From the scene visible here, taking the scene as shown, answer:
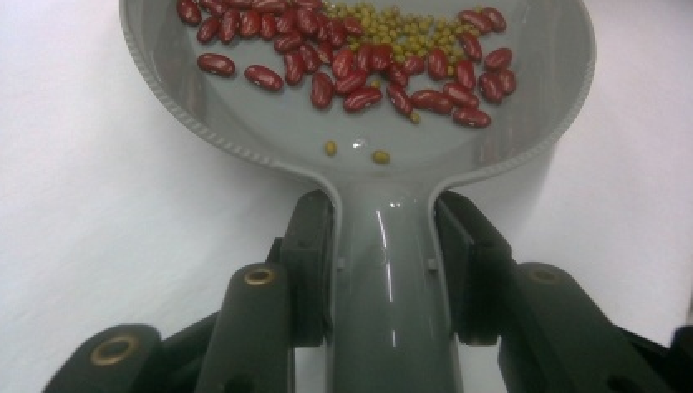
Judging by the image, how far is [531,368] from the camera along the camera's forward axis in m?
0.058

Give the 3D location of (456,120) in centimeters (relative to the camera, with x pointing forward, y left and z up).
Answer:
(14.6, -4.5, 3.1)

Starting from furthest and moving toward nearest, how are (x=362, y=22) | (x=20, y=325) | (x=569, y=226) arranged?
(x=362, y=22) > (x=569, y=226) > (x=20, y=325)

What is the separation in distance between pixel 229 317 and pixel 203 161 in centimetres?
9.7

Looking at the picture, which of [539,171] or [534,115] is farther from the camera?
[539,171]

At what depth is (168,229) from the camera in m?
0.129

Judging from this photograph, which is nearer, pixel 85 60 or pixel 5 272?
pixel 5 272

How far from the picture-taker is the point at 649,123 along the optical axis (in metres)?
0.176

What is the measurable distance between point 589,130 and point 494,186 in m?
0.063

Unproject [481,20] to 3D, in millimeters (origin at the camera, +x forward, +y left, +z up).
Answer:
(169, -64, 83)

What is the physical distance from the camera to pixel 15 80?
0.498 feet

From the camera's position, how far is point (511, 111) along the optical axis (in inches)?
5.66

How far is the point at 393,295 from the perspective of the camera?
7.8 cm

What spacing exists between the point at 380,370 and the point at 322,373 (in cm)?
2.9

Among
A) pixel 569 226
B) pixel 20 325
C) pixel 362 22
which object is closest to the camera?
pixel 20 325

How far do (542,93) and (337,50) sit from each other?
0.284 ft

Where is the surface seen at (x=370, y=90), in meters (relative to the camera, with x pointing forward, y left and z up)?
(0.146, -0.010, 0.043)

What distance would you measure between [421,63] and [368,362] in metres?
0.129

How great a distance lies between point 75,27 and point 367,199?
0.173 metres

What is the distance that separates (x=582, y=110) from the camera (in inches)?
6.79

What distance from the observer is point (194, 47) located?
148mm

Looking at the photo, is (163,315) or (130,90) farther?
(130,90)

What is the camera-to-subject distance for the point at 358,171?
0.131 meters
